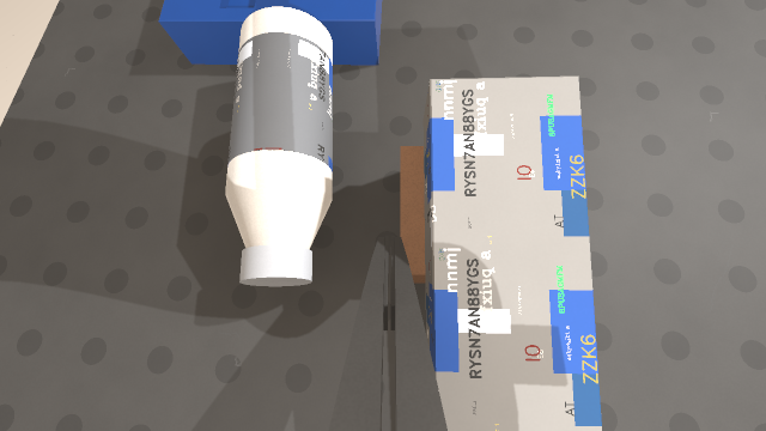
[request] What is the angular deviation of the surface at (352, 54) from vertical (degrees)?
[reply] 0°
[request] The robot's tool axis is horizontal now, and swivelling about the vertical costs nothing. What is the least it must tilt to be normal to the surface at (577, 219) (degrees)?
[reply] 80°
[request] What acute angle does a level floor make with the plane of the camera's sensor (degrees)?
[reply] 17°
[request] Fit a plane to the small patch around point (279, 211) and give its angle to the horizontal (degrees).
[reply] 29°
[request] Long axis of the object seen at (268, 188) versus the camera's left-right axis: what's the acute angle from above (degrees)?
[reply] 88°
